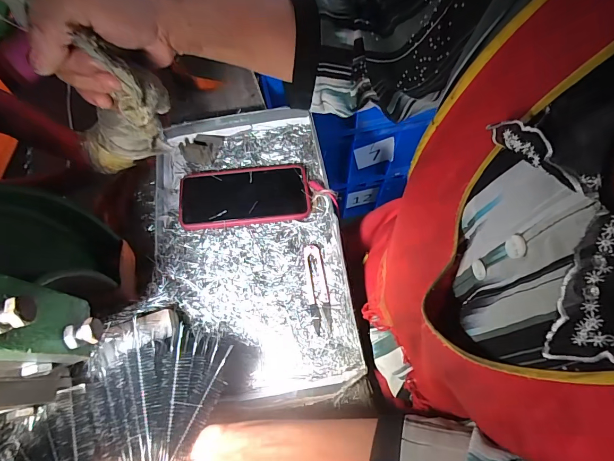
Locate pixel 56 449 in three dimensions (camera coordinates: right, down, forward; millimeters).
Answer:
(-191, 167, 263)

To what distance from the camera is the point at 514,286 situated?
0.19 meters

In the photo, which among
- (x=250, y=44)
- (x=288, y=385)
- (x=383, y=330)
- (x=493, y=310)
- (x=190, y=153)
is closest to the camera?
(x=493, y=310)

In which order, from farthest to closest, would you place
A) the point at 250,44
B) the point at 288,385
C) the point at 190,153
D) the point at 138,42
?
the point at 190,153 → the point at 288,385 → the point at 250,44 → the point at 138,42

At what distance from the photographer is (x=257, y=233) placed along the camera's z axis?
16.83 inches

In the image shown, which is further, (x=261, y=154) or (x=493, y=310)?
(x=261, y=154)

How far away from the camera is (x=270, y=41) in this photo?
0.28 meters

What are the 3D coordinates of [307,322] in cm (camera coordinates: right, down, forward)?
(0.1, 10.2, 38.7)

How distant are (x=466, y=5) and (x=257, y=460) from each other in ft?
1.12

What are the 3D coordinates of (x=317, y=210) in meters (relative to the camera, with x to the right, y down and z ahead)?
(0.013, -0.026, 0.442)

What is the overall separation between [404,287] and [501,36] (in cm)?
18.9

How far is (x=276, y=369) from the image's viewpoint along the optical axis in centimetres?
37.2

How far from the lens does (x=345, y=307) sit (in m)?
0.40

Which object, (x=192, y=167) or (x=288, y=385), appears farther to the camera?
(x=192, y=167)

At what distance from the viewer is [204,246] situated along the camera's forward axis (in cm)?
41.3

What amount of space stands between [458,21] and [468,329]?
21.3 centimetres

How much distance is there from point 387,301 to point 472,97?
0.18 metres

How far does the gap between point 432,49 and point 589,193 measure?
0.567 feet

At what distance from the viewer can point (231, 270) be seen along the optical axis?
0.40 meters

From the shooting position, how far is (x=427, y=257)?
0.873ft

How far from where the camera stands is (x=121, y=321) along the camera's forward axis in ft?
1.09

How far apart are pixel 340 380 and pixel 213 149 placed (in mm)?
337

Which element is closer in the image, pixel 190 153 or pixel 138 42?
pixel 138 42
